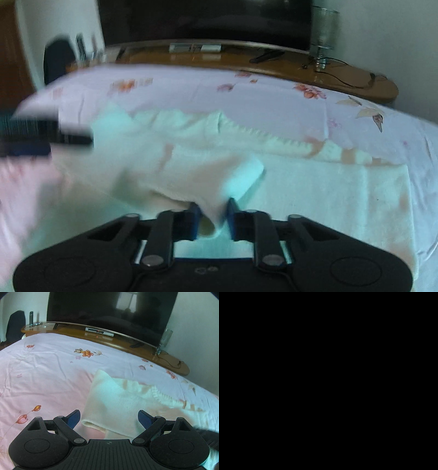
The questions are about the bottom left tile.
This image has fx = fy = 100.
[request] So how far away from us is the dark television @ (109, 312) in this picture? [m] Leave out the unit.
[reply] 0.704
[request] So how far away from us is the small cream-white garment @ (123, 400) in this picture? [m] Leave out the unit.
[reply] 0.225
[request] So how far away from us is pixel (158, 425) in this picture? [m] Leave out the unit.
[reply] 0.080
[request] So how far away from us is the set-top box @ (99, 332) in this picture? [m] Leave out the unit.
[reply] 0.844
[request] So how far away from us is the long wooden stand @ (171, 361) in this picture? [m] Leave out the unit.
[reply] 0.829
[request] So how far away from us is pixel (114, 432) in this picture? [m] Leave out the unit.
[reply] 0.167
